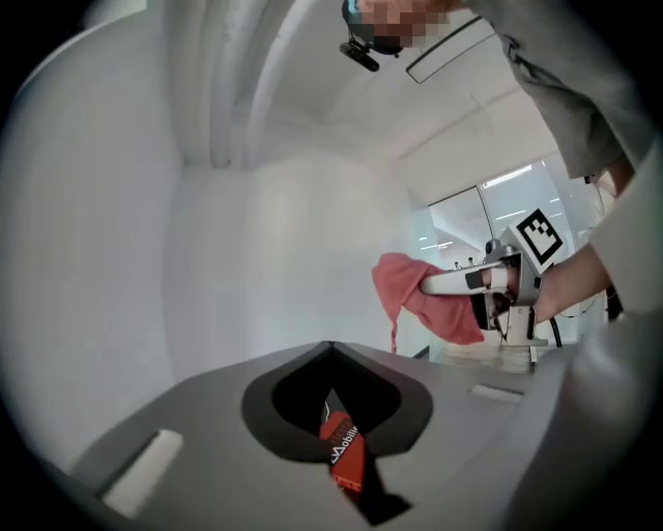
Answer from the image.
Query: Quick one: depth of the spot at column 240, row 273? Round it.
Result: 35 in.
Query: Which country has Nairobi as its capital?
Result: Kenya
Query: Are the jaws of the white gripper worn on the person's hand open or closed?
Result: Closed, pinching something
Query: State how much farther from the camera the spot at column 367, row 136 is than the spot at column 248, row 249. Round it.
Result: 30 in.
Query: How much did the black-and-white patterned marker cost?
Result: The photo can't show what the marker cost, so I can't tell.
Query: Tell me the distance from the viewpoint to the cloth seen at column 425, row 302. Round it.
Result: 7 in.
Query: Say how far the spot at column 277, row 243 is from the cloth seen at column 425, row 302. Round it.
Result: 40 in.
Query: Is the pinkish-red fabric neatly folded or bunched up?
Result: Bunched up
